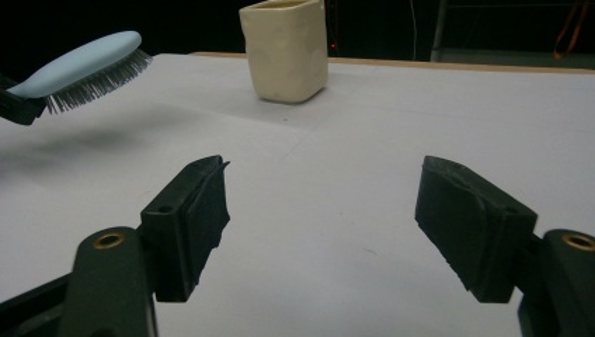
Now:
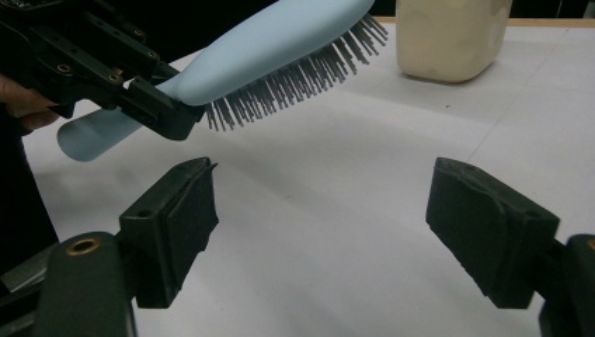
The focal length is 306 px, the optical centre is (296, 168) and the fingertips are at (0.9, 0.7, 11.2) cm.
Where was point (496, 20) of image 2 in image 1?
[313, 57]
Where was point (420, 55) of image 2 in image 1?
[267, 83]
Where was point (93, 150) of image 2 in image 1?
out of view
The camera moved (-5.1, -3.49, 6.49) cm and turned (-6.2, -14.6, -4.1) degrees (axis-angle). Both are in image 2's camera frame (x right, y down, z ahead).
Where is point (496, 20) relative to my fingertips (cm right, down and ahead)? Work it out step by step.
Match in image 1: (313, 57)
Lens distortion: small
Without the rotation = (313, 57) rotated by (6.2, 14.6, 4.1) degrees = (407, 15)
Shift in x = 407 - 496 = -89 px
Pixels from centre = 407 - 296 = 111 px
Depth = (focal length × move right - pixels from centre × move ahead) / shift = (306 × (-5.1) - 111 × 6.49) / (-89) = (-1560.6 - 720.39) / (-89) = -2280.99 / (-89) = 25.6 cm
Right of the camera ≈ 16.9 cm
Down from the camera ≈ -12.5 cm
From the fingertips = (right, down, depth) - fingertips = (16.9, -12.5, 25.6) - (0.9, 0.7, 11.2) = (16.0, -13.2, 14.4) cm
Between the fingers? no
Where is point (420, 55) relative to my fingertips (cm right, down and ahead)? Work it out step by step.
Match in image 1: (267, 83)
Lens distortion: small
Without the rotation = (267, 83) rotated by (6.2, 14.6, 4.1) degrees = (354, 46)
Shift in x = 354 - 420 = -66 px
Pixels from centre = 354 - 296 = 58 px
Depth = (focal length × move right - pixels from centre × move ahead) / shift = (306 × (-5.1) - 58 × 6.49) / (-66) = (-1560.6 - 376.42) / (-66) = -1937.02 / (-66) = 29.3 cm
Right of the camera = (x - centre x) × depth / focal length = (420 - 296) × 29.3 / 306 = 11.9 cm
Down from the camera = (y - centre y) × depth / focal length = (55 - 168) × 29.3 / 306 = -10.8 cm
From the fingertips = (right, down, depth) - fingertips = (11.9, -10.8, 29.3) - (0.9, 0.7, 11.2) = (11.0, -11.5, 18.1) cm
Between the fingers? no
